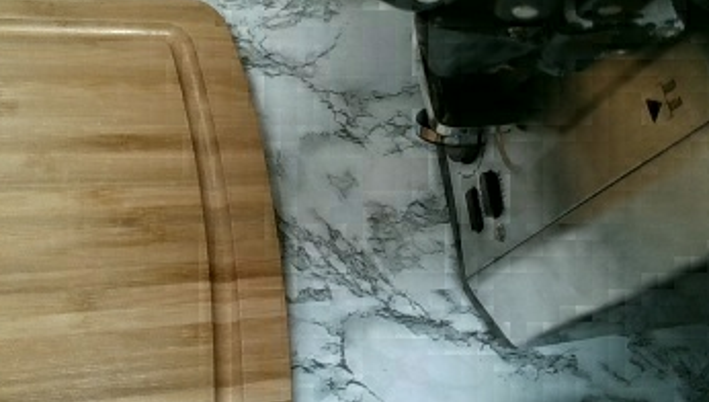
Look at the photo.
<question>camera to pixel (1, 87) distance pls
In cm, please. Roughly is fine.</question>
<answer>That's 24 centimeters.</answer>
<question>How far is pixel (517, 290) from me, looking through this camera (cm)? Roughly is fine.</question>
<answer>21 centimeters.</answer>
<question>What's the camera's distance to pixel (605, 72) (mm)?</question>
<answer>152 millimeters from the camera.</answer>
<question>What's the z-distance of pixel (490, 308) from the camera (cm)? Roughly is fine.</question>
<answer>The depth is 23 centimeters.</answer>
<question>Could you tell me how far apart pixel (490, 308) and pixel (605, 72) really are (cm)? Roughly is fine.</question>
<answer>Approximately 11 centimeters.</answer>
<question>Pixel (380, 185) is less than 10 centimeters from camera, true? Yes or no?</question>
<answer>No.</answer>
